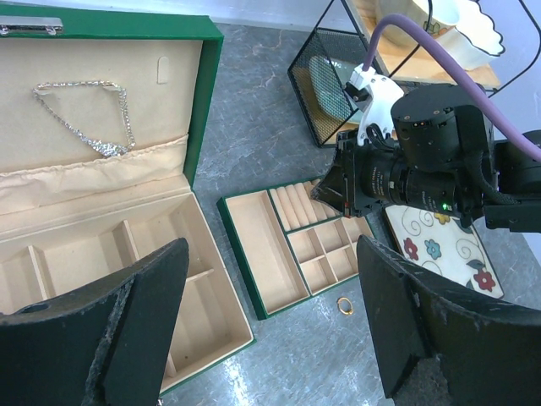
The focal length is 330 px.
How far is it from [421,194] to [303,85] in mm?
332

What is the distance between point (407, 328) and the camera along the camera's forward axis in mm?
91

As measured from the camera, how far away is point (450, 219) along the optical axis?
610mm

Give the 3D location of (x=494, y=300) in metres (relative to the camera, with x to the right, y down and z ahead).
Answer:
(0.053, 0.023, 0.079)

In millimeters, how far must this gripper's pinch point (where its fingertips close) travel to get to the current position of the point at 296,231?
293

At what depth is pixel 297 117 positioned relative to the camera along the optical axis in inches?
21.73

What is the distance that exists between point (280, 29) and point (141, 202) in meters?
0.464

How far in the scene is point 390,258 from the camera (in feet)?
0.372

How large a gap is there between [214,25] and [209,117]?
0.799ft

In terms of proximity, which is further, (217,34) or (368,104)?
(368,104)

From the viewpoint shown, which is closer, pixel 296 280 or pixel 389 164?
pixel 389 164

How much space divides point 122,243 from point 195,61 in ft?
0.671

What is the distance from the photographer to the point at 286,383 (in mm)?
380

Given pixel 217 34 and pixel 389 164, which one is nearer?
pixel 217 34

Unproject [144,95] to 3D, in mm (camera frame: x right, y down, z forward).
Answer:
(-102, -85, 257)

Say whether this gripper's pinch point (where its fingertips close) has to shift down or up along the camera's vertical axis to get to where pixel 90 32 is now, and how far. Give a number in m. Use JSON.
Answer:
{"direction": "up", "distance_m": 0.117}

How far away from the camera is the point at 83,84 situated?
224mm

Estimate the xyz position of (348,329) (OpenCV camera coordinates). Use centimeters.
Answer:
(9.8, 16.8, 44.3)

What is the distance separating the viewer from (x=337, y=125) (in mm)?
499

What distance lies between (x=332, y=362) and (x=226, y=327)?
0.151 meters

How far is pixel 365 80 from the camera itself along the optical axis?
13.02 inches

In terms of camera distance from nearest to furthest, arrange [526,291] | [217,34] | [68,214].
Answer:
1. [217,34]
2. [68,214]
3. [526,291]

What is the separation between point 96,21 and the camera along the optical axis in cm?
19.3

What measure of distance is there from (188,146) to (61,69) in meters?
0.132

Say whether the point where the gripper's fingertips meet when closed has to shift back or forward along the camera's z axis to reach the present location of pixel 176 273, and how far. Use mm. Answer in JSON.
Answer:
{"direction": "back", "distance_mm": 19}

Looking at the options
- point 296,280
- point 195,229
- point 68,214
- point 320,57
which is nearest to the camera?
point 68,214

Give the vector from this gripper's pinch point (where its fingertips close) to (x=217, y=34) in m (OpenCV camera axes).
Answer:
(-0.039, -0.139, 0.084)
